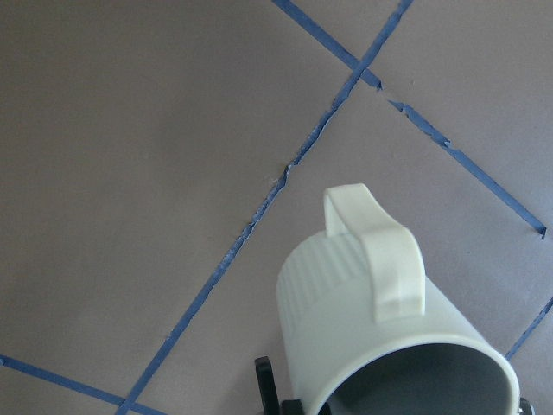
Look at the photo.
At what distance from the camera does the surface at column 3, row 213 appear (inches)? 12.7 inches.
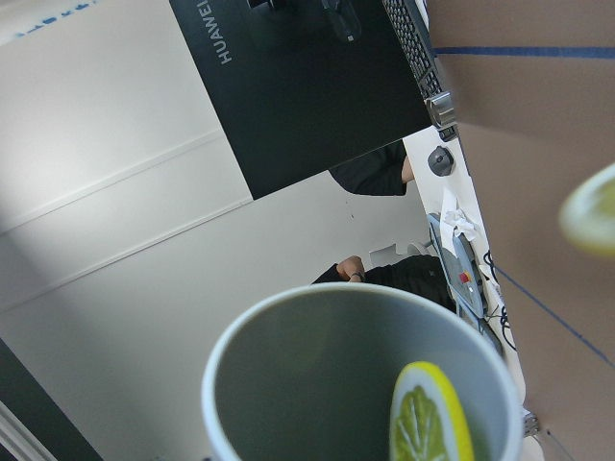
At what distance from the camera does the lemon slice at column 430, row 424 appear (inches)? 5.6 inches.
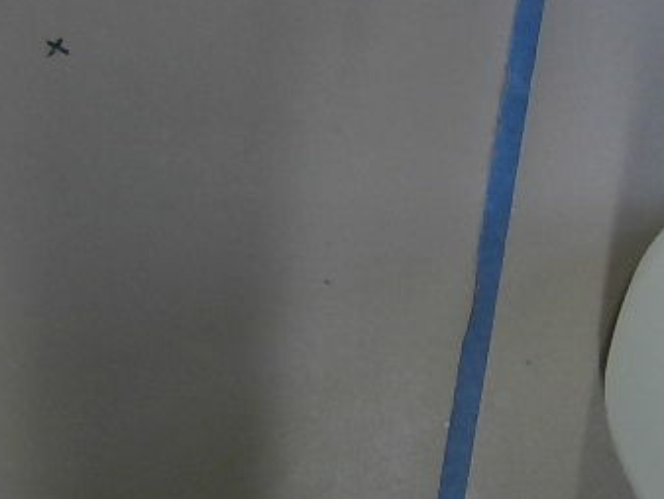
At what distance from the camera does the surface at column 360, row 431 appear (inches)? 13.6 inches.
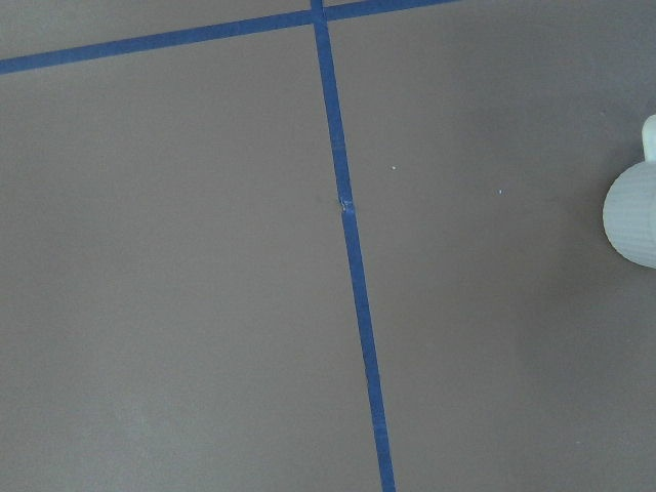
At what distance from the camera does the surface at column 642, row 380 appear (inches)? 13.8 inches.
